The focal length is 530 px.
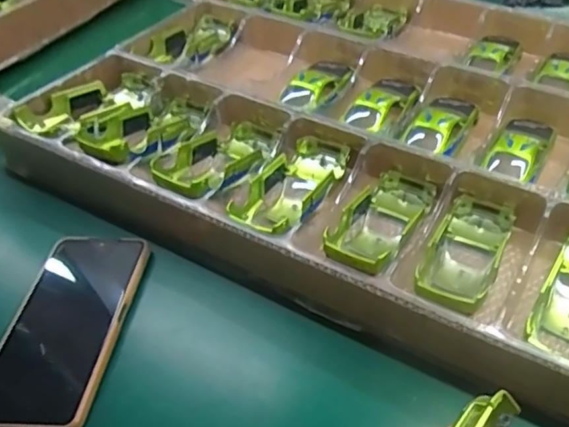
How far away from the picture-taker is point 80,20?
0.777m

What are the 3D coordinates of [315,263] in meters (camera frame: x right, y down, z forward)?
(0.023, 0.036, 0.377)

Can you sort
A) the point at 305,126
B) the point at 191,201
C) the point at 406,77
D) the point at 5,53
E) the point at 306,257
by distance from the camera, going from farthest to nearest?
the point at 5,53, the point at 406,77, the point at 305,126, the point at 191,201, the point at 306,257

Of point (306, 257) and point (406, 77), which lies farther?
point (406, 77)

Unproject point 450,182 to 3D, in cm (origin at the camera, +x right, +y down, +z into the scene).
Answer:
(13.7, -2.6, 42.4)

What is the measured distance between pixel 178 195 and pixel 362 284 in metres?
0.170

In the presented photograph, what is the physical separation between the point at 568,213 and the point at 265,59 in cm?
42.2

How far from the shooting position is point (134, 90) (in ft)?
2.045

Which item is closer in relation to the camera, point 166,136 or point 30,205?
point 166,136

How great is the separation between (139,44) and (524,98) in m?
0.423

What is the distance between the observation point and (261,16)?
64.9cm

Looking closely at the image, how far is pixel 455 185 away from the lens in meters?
0.426

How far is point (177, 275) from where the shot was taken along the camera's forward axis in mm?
470

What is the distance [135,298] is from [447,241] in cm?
25.4

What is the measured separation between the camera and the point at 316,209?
0.462 metres

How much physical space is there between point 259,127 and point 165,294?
200mm

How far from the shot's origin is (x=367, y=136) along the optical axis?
47.5cm

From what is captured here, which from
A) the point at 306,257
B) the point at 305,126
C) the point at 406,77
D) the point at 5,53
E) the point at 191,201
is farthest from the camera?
the point at 5,53

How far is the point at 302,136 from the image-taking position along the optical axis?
505 millimetres

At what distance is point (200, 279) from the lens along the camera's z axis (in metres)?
0.482

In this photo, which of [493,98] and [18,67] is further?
[18,67]

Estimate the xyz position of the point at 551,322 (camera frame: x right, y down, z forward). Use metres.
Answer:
(0.194, 0.079, 0.357)

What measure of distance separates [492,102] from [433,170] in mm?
146
